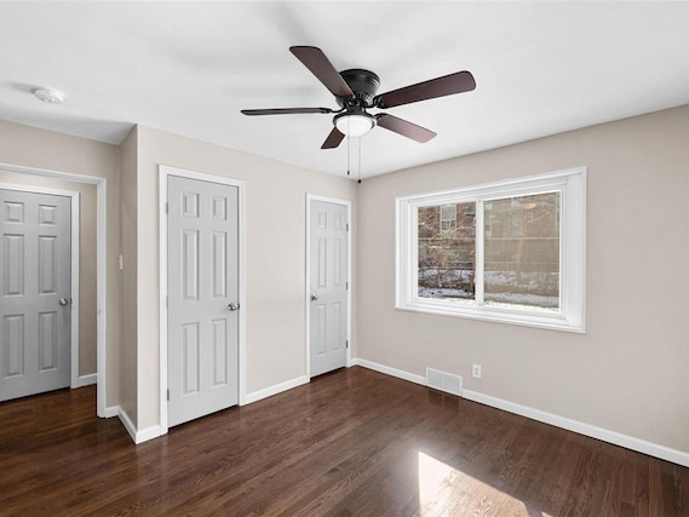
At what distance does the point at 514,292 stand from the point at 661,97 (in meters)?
1.76

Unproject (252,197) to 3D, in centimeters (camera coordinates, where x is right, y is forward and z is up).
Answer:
(-90, 327, 59)

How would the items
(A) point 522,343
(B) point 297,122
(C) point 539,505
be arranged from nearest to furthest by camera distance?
(C) point 539,505
(B) point 297,122
(A) point 522,343

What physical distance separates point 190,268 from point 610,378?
3.44 metres

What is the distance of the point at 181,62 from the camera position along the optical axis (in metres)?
1.75

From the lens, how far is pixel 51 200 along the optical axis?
11.1 ft

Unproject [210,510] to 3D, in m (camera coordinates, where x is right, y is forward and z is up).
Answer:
(-0.76, 1.87, -1.41)

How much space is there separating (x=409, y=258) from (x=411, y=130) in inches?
85.7

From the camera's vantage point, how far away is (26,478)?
6.80 feet

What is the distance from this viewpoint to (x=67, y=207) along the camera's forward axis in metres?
3.50

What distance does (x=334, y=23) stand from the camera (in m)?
1.46

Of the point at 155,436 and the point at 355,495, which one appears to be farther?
the point at 155,436

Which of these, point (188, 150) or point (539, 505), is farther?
point (188, 150)

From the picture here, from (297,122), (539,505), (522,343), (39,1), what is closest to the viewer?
(39,1)

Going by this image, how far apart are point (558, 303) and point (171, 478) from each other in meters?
3.24

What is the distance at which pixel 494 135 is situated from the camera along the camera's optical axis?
111 inches

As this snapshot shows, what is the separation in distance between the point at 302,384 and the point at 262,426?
93 cm

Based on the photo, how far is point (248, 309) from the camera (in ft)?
10.7

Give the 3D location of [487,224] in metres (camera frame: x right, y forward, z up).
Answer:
(1.43, 3.39, 0.34)

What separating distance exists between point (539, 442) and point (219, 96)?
3.37m

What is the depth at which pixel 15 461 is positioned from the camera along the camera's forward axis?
2.23 m

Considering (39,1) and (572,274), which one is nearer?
(39,1)

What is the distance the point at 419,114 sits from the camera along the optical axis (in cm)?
239
